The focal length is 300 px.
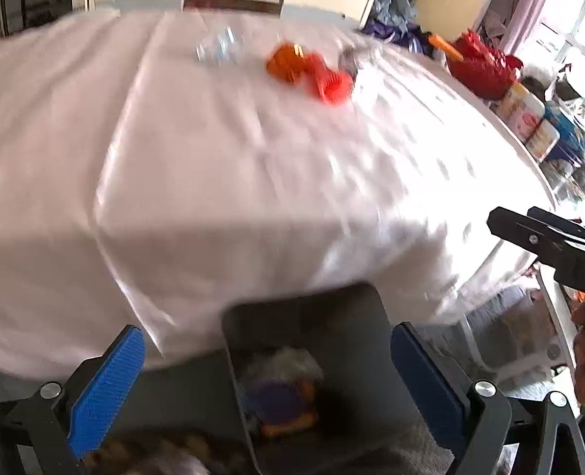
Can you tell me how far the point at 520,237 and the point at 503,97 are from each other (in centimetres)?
59.8

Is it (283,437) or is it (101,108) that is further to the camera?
(283,437)

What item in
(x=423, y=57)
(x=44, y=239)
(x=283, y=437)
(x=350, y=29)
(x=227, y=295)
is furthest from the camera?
(x=350, y=29)

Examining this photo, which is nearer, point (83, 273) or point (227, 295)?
point (83, 273)

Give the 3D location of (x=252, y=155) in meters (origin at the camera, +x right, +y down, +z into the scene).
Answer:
(-0.029, -0.059, 0.211)

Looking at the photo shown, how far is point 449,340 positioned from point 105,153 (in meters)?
0.724

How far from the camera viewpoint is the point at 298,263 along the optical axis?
239 mm

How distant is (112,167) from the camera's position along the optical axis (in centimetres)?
17.2

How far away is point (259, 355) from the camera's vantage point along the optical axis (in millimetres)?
471

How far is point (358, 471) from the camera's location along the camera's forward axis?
30.1 cm

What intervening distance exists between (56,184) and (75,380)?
15.0 centimetres

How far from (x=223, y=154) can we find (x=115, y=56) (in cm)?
23.2

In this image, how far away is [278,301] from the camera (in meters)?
0.315

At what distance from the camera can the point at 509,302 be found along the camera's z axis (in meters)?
0.714

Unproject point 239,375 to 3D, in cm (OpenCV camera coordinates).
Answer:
(-8.2, 22.1, 44.3)

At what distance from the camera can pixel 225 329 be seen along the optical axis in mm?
284

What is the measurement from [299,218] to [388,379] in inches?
10.18

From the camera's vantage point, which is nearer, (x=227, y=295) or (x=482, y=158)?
(x=227, y=295)

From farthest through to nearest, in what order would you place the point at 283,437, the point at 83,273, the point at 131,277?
the point at 283,437, the point at 131,277, the point at 83,273

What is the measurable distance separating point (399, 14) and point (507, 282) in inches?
66.81

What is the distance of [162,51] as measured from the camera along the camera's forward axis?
28.9 centimetres

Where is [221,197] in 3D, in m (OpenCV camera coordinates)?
(-0.044, -0.025, 0.182)

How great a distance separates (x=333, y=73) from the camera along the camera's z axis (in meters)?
0.273
